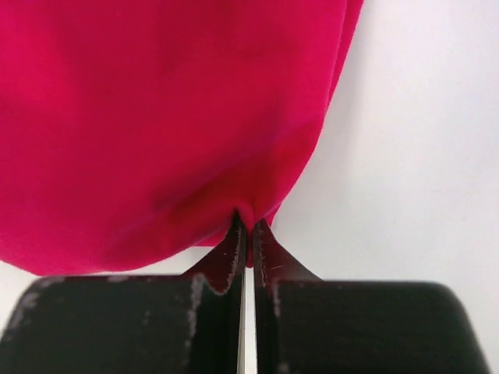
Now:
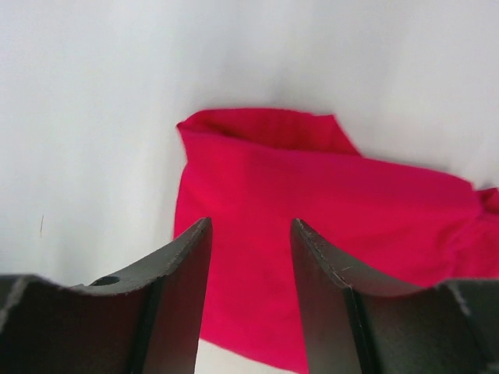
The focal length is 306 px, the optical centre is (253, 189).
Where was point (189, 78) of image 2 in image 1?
out of view
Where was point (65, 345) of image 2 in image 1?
on the gripper
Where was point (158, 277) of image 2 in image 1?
on the gripper
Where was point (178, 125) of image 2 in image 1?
out of view
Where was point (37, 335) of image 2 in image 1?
on the gripper
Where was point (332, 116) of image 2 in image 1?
out of view
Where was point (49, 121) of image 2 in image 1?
out of view
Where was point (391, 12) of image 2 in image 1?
out of view
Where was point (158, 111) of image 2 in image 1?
out of view
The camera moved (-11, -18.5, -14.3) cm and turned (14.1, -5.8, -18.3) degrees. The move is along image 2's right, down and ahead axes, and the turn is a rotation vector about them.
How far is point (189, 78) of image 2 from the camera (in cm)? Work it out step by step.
Same point in image 1: out of view, so can't triangulate
Depth by eye ~ 27.5 cm
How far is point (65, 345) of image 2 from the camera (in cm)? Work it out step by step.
Same point in image 1: it moves with the camera, so can't triangulate
Depth by eye ~ 4.1 cm
